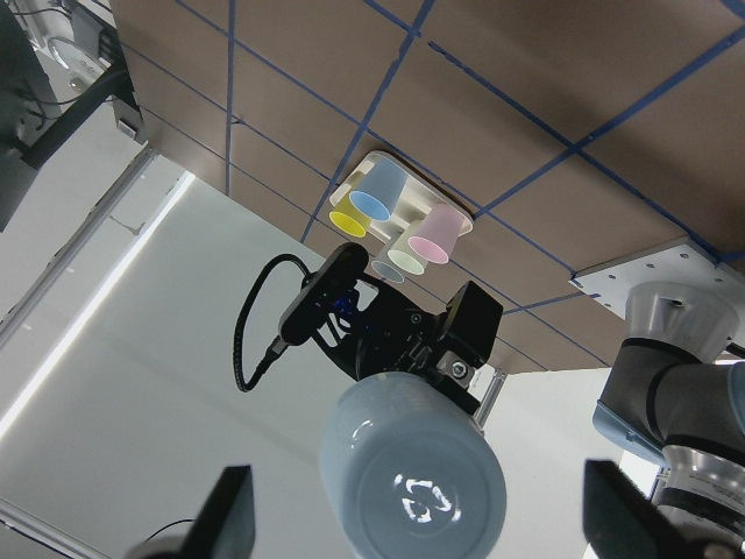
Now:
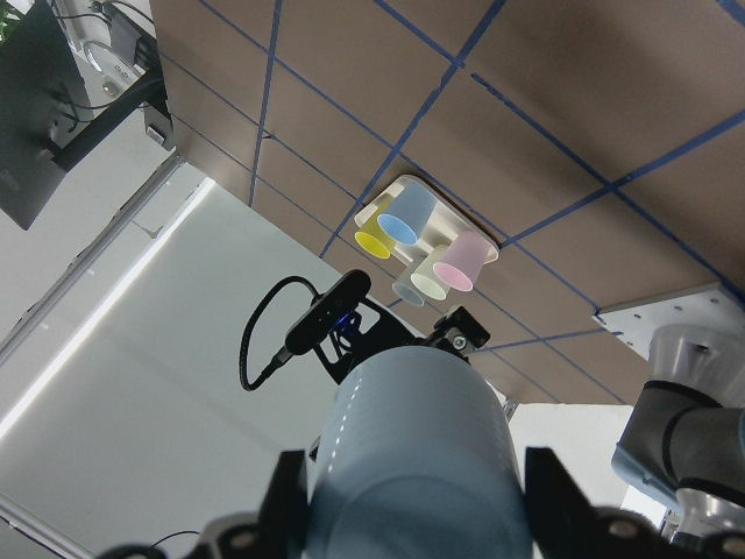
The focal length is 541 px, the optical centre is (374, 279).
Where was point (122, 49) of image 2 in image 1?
[86, 43]
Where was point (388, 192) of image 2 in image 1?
[359, 170]
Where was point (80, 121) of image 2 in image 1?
[48, 118]
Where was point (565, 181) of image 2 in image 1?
[529, 145]
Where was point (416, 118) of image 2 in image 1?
[379, 92]
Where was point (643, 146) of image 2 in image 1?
[600, 104]
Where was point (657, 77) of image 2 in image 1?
[607, 32]
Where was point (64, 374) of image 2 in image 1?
[56, 376]
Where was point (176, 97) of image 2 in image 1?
[143, 88]
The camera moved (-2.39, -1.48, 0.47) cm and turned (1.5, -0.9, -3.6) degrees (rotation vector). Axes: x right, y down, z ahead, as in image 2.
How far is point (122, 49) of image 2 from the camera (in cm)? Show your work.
Same point in image 1: (86, 43)
Lens distortion: small
Corrected for the turn = (86, 43) rotated by (-1.5, 0.9, 3.6) degrees = (115, 45)
Disparity in x = 115 - 122 = -7 px, too small to triangulate
Depth: about 123.3 cm
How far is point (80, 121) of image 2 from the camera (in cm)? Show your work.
Same point in image 1: (48, 118)
Lens distortion: small
Corrected for the turn = (48, 118) rotated by (-1.5, 0.9, 3.6) degrees = (72, 115)
Disparity in x = 72 - 80 = -8 px, too small to triangulate
Depth: about 123.2 cm
